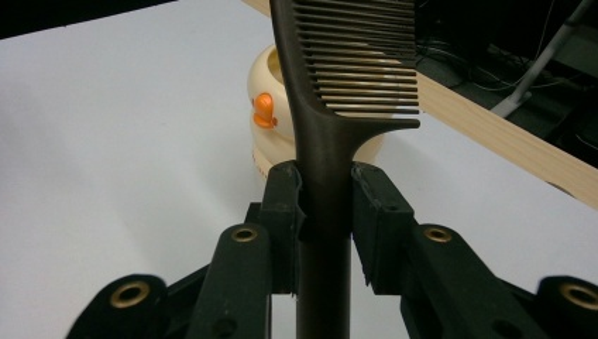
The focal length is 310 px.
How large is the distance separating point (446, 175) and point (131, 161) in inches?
10.93

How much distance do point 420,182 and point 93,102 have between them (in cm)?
33.0

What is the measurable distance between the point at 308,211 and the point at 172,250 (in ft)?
0.527

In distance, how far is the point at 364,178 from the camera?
3.48 inches

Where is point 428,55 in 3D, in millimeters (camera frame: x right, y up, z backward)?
(718, 629, -1679)

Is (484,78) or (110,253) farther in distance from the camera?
(484,78)

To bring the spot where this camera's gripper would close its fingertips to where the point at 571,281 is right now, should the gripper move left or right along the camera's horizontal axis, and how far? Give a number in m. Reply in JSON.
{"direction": "right", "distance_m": 0.044}

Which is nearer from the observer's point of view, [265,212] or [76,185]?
[265,212]

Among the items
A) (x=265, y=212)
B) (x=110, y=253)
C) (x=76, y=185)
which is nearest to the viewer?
(x=265, y=212)

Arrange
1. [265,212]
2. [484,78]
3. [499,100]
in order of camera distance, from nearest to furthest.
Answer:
1. [265,212]
2. [499,100]
3. [484,78]

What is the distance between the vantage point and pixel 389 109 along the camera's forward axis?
0.085 meters

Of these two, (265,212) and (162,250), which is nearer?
(265,212)

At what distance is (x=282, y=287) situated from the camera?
7.4cm

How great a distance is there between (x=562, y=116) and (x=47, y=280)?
1.841 m

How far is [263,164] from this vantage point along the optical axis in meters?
0.236

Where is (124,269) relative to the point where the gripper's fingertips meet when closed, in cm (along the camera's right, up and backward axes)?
(-12.5, -5.8, -9.2)

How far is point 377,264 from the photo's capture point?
2.99 inches

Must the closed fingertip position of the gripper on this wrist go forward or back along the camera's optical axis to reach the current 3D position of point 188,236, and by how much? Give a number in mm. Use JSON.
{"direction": "forward", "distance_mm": 110}

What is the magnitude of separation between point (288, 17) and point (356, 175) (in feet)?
0.158

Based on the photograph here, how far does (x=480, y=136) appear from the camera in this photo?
0.346 meters

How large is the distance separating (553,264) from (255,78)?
254 mm

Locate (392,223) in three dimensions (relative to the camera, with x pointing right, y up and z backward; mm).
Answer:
(22, -13, -72)

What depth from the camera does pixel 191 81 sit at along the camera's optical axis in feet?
1.130

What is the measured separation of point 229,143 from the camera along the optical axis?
28.5cm

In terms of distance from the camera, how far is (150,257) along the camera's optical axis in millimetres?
211

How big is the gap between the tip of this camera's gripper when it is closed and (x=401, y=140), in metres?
0.214

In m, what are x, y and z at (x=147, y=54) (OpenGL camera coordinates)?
(-0.185, 0.142, -0.375)
